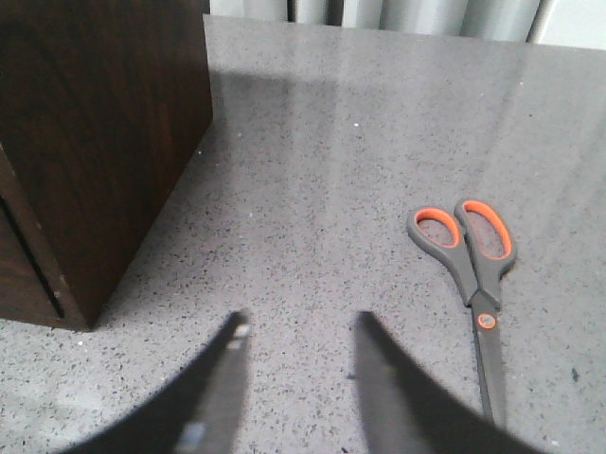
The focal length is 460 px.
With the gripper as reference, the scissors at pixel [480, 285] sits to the right.
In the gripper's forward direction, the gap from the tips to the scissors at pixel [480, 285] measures 0.183 m.
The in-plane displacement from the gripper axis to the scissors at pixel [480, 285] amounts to 0.122 m right and 0.085 m down.
